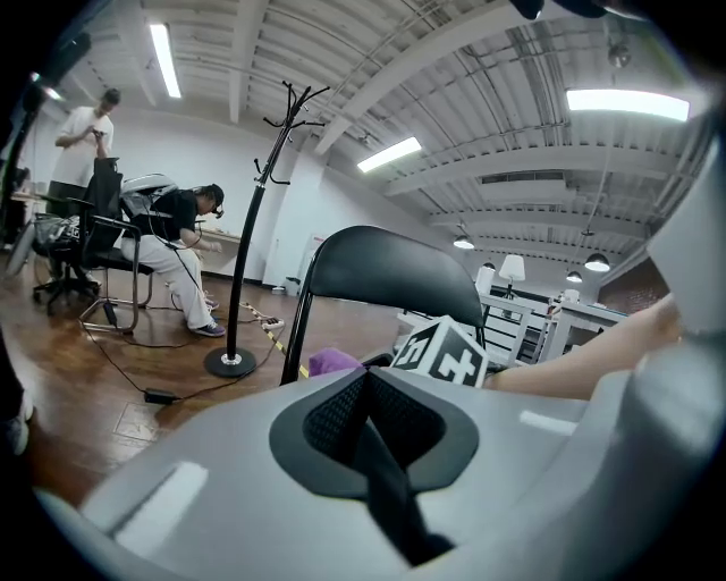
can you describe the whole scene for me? it's a fisheye view of a big indoor room with a dark wood floor, white walls and a white ceiling with beams and bright lights. on the left one person sits leaning forward in a chair while another stands behind, and there's a black coat rack nearby. closer up there's a black folding chair, a white cube with black markings, something purple and part of someone's bare arm.
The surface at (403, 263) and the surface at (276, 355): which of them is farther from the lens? the surface at (276, 355)
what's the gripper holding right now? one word nothing
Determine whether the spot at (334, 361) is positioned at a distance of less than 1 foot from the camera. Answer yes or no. yes
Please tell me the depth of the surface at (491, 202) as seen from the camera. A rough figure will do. 9 feet
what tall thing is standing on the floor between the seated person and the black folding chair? a black coat rack
